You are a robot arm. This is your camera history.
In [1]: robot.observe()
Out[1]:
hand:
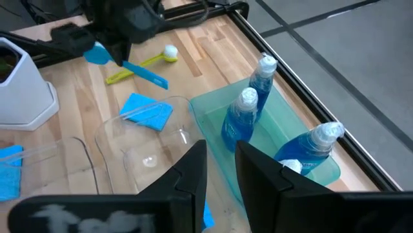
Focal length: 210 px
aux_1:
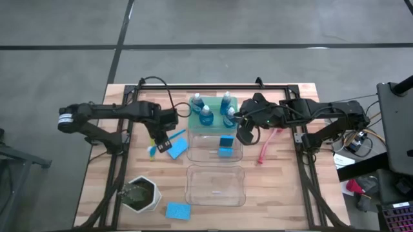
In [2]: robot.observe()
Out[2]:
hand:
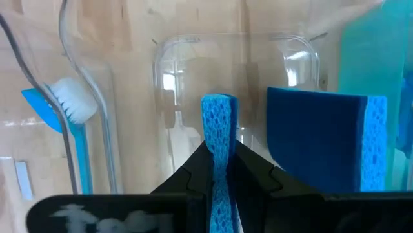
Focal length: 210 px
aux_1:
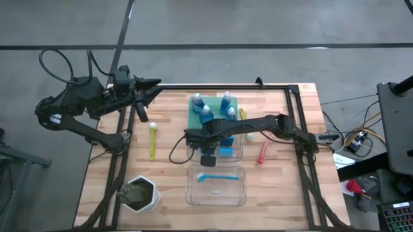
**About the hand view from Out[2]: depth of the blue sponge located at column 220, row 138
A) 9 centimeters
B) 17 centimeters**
A)

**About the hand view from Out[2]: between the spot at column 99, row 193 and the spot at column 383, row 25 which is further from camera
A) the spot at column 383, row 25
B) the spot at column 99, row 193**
B)

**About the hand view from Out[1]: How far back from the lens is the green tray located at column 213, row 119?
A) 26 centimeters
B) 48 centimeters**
B)

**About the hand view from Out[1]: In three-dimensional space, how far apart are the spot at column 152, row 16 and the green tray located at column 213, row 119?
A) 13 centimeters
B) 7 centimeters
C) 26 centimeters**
C)

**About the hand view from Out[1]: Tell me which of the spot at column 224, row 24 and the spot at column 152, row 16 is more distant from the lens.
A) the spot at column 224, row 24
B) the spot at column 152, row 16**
A)

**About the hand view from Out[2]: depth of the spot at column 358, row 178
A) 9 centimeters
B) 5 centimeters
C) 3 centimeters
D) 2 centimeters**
A)

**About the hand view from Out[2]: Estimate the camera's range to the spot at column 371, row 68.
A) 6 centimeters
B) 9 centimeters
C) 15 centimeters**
C)

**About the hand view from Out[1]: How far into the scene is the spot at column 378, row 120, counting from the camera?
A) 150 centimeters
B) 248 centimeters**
A)

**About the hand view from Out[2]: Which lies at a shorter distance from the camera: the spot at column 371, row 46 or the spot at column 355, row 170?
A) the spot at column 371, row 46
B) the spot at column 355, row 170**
B)

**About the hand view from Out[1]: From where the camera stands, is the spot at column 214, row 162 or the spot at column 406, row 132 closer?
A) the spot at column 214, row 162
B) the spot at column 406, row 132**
A)

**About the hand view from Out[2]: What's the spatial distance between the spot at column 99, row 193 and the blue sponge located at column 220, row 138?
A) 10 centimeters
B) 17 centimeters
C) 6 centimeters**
B)

